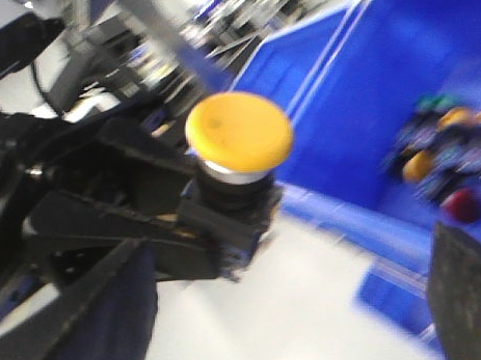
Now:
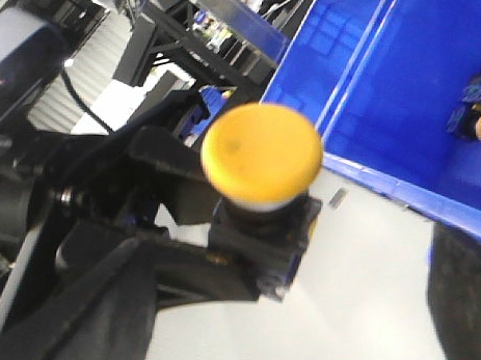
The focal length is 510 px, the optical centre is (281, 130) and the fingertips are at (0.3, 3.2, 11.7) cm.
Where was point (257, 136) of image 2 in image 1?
[237, 117]
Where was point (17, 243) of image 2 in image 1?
out of view
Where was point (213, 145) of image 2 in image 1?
[197, 121]
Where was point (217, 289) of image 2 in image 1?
[180, 268]
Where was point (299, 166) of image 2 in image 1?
[274, 144]
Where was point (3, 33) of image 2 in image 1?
out of view
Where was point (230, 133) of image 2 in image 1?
[212, 112]
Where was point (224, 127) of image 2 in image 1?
[207, 107]
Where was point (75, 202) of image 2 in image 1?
[45, 176]
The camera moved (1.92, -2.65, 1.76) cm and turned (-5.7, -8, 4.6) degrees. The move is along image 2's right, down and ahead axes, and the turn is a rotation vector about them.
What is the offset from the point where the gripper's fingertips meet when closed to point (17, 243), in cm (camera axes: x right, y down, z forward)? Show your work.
In image 1: out of view, so can't triangulate
Depth by eye ~ 21.6 cm
Right of the camera = (x - centre x) * depth / focal length = (17 - 281) * 21.6 / 510 = -11.2 cm
Down from the camera = (y - centre y) * depth / focal length = (243 - 130) * 21.6 / 510 = 4.8 cm
From the fingertips = (right, down, depth) - fingertips = (-11.2, 4.8, 21.6) - (0.3, 3.2, 11.7) = (-11.5, 1.6, 9.9) cm
Would the fingertips close on that exact spot? no
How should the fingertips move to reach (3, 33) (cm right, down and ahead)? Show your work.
In image 1: out of view, so can't triangulate
Depth by eye ~ 21.8 cm
Right of the camera ~ -11.7 cm
Down from the camera ~ -4.1 cm
From the fingertips = (right, down, depth) - fingertips = (-11.7, -4.1, 21.8) - (0.3, 3.2, 11.7) = (-12.0, -7.3, 10.1) cm
Would the fingertips close on that exact spot? no
